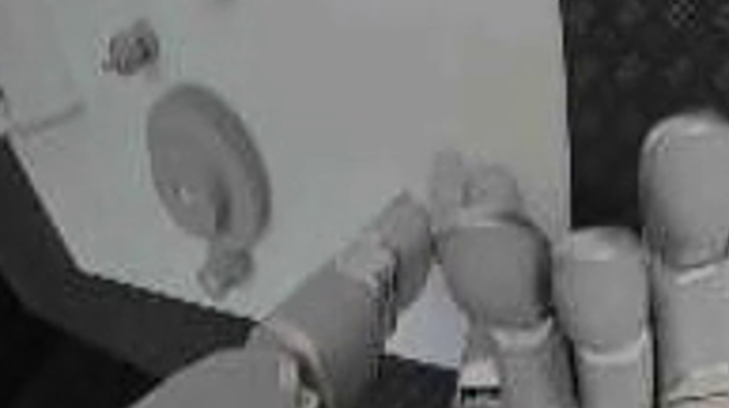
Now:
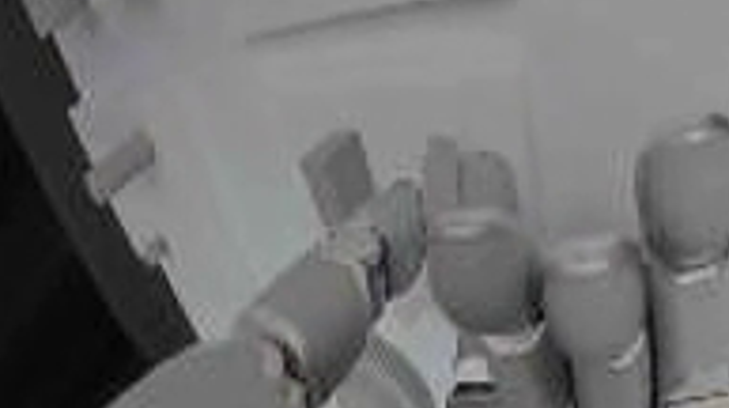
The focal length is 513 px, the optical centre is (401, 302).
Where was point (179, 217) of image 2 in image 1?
[11, 43]
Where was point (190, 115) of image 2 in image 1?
out of view
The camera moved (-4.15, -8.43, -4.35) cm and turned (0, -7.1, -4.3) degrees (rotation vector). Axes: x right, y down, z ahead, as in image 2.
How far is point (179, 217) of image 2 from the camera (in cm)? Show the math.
Same point in image 1: (11, 43)
Lens distortion: too large to triangulate
Depth ≈ 28.0 cm
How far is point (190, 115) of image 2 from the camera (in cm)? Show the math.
Same point in image 1: out of view, so can't triangulate
Depth ≈ 22.1 cm
